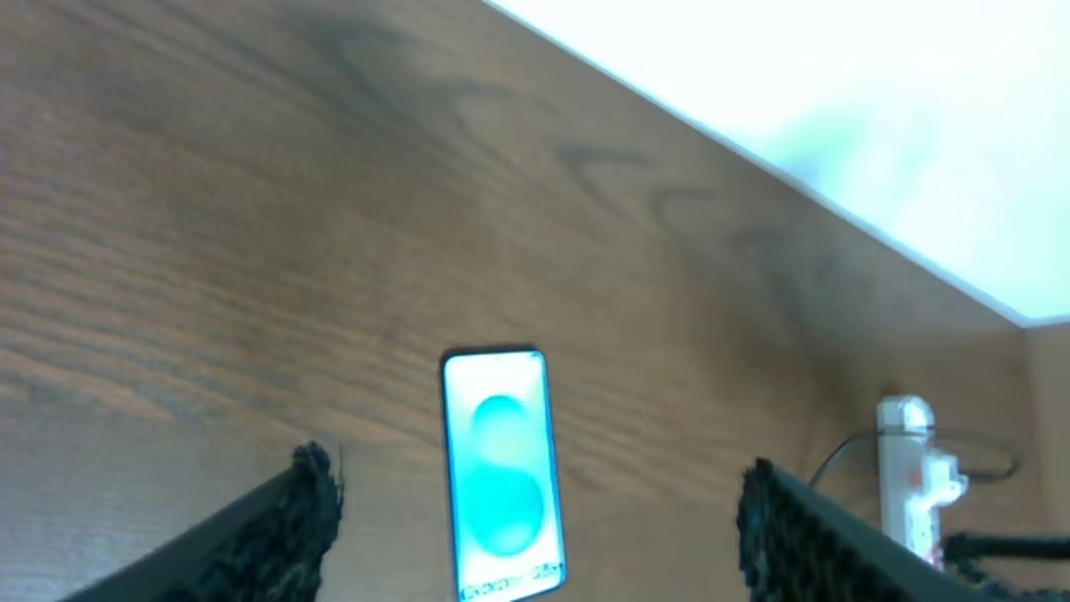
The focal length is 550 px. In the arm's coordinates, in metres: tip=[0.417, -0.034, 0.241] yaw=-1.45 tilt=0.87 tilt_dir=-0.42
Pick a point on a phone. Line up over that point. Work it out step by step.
Phone: pixel (495, 385)
Going straight down, the gripper lands at: (299, 458)
Gap right in the image: about 0.115 m
Gap up in the image: about 0.048 m
Image right, in the arm's axes = (cos(yaw), sin(yaw)) = (cos(-1.45), sin(-1.45)) = (0.121, -0.993)
Image up, in the arm's axes = (-sin(yaw), cos(yaw)) = (0.993, 0.121)
Move = gap right * image right + gap up * image up = 0.115 * (0.121, -0.993) + 0.048 * (0.993, 0.121) = (0.062, -0.108) m
New position = tip + move = (0.417, -0.034) + (0.062, -0.108) = (0.479, -0.142) m
Length of the move = sqrt(0.062^2 + (-0.108)^2) = 0.125 m
Lined up before the move (within 0.02 m)? 0.125 >= 0.02, so no
